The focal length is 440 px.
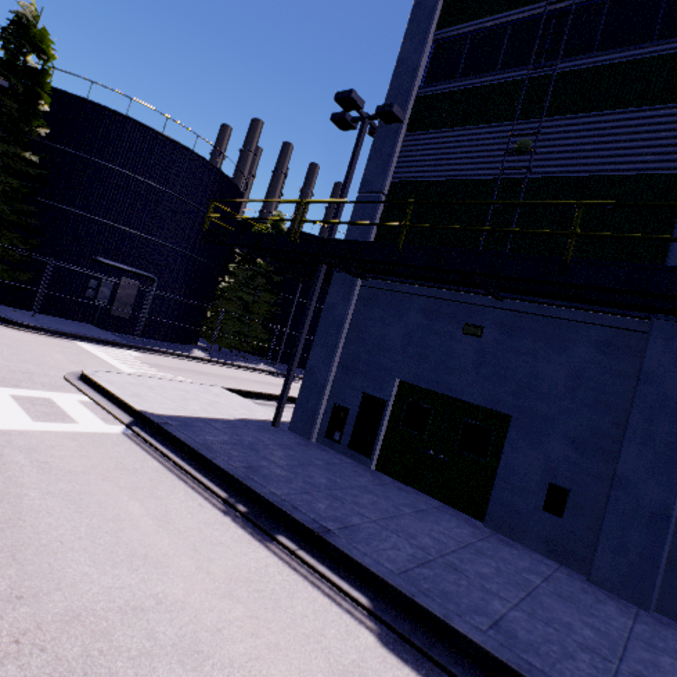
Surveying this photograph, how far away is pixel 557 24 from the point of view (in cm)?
1081

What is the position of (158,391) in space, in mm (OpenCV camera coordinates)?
(-5390, 1544, 13277)

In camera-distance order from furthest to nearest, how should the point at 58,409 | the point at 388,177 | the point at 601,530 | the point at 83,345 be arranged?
the point at 83,345 → the point at 388,177 → the point at 58,409 → the point at 601,530

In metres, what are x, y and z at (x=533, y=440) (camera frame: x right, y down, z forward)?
(4.04, 2.10, 9.34)

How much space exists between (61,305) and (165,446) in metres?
19.9

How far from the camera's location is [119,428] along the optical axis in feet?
31.9

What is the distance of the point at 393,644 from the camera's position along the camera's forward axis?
5.18 m

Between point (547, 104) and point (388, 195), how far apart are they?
4.54 m

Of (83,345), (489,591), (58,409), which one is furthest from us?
(83,345)

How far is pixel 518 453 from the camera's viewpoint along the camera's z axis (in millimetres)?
9473

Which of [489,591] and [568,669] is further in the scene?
[489,591]

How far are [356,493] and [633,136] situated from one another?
9451mm

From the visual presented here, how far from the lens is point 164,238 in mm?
27312

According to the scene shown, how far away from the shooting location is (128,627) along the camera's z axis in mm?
4223

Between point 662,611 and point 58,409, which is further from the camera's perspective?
point 58,409

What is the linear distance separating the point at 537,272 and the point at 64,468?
8.07 meters

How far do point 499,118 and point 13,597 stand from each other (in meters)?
12.8

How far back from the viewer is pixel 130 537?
18.7 ft

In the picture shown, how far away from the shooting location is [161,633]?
169 inches

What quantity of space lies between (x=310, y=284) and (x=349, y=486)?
8.83 meters

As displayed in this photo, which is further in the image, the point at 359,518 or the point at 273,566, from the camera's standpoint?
the point at 359,518

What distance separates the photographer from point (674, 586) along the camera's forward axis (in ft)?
25.1

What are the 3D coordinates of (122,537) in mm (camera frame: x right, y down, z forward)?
(-2706, 2480, 5636)
